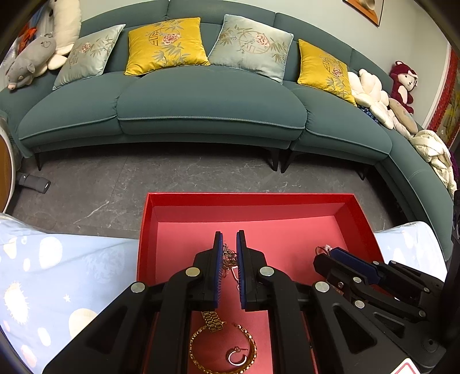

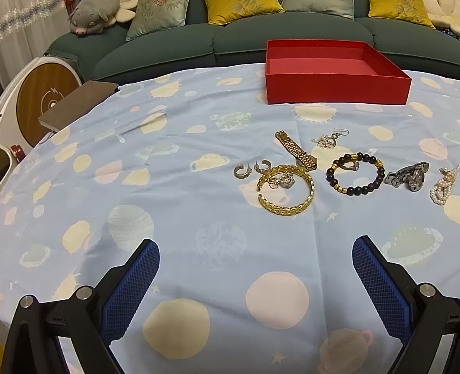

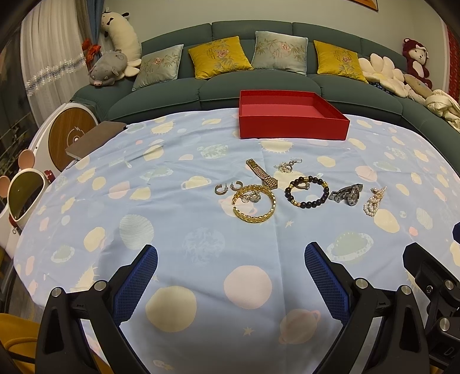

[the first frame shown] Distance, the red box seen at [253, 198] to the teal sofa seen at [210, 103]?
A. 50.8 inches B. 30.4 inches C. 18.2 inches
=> C
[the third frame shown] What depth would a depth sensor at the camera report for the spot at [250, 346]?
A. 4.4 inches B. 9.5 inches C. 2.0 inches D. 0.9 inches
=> A
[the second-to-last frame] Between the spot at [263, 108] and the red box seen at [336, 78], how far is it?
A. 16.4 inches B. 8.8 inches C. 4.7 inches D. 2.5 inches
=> C
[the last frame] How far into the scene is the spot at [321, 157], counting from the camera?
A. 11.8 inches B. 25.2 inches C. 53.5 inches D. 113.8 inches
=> A
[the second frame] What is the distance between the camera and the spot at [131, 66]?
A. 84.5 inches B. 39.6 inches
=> B
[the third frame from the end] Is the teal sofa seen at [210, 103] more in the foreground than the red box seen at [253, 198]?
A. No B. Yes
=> A
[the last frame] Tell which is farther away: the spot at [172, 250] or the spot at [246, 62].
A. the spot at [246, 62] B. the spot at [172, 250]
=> A
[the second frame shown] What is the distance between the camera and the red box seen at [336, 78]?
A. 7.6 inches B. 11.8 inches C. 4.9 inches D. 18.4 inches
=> B
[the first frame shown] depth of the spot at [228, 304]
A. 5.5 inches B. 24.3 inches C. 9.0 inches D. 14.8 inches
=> A
